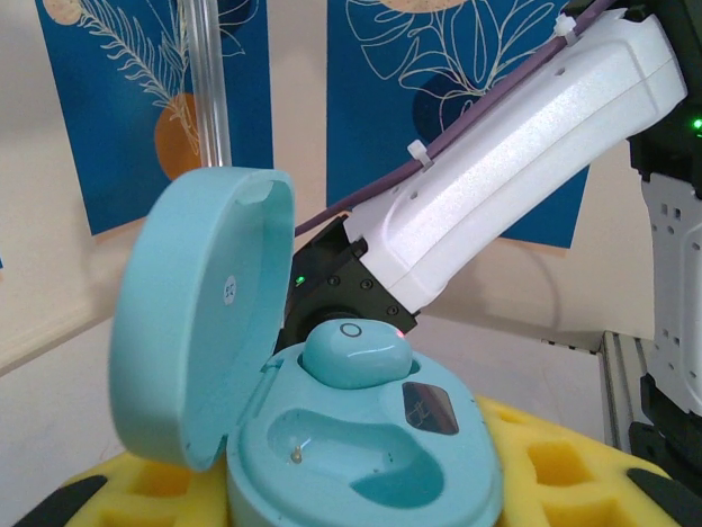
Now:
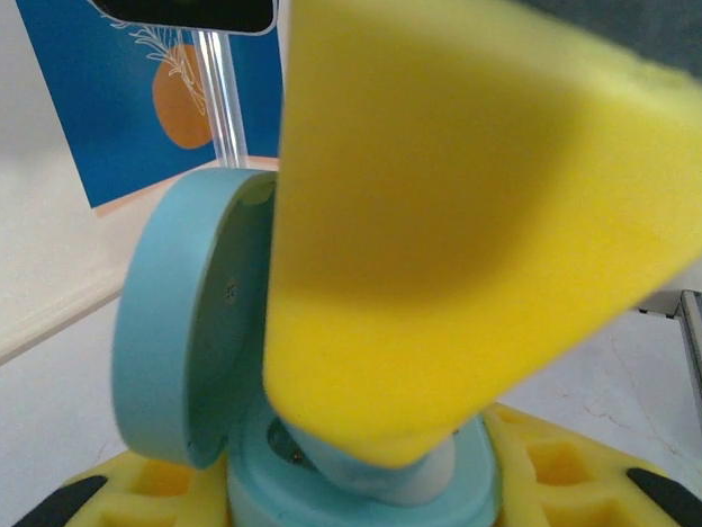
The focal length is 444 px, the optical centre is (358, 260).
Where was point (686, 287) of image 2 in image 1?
[607, 328]
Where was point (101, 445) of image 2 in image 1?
[100, 450]
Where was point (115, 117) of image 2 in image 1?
[119, 155]
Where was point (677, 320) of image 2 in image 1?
[598, 356]
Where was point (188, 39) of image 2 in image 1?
[189, 89]
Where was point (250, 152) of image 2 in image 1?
hidden
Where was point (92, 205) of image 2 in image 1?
[93, 233]
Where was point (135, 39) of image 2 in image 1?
[144, 89]
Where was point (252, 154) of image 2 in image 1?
hidden
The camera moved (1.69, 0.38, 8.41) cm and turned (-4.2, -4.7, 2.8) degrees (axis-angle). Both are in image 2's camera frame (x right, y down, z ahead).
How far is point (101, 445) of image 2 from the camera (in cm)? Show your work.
In image 1: (100, 450)
Lens distortion: small
Without the rotation = (100, 450) rotated by (4.2, 4.7, -2.8) degrees = (161, 416)
Disparity in x = 161 - 101 = 60 px
Pixels from centre = 161 - 358 = -197 px
Depth = (focal length · move right - pixels from centre · move ahead) / disparity = (444 · 1.69 - (-197) · 8.41) / 60 = (750.36 - (-1656.77)) / 60 = 2407.13 / 60 = 40.1 cm
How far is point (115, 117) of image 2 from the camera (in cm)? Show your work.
In image 1: (119, 155)
Lens distortion: small
Without the rotation = (119, 155) rotated by (4.2, 4.7, -2.8) degrees = (155, 136)
Disparity in x = 155 - 115 = 40 px
Pixels from centre = 155 - 358 = -203 px
Depth = (focal length · move right - pixels from centre · move ahead) / disparity = (444 · 1.69 - (-203) · 8.41) / 40 = (750.36 - (-1707.23)) / 40 = 2457.59 / 40 = 61.4 cm
